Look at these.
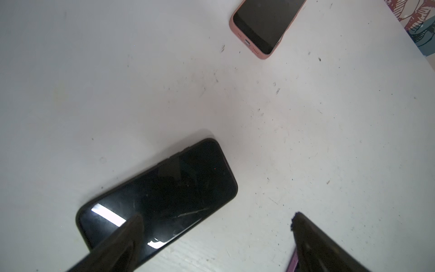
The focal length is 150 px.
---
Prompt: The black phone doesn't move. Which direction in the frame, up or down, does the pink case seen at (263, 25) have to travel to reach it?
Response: down

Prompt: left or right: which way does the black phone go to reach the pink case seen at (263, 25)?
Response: right

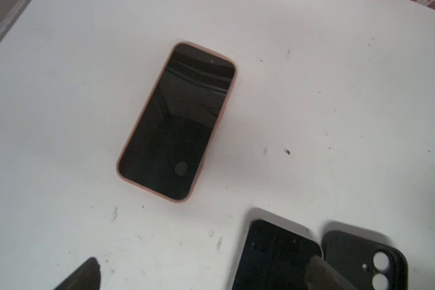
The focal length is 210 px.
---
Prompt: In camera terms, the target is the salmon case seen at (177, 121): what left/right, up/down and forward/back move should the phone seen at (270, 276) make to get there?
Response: 8 cm left, then 13 cm up, then 3 cm forward

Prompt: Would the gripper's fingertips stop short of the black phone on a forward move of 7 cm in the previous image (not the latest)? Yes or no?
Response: no

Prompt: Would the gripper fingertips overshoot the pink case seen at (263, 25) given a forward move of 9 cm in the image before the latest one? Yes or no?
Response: no

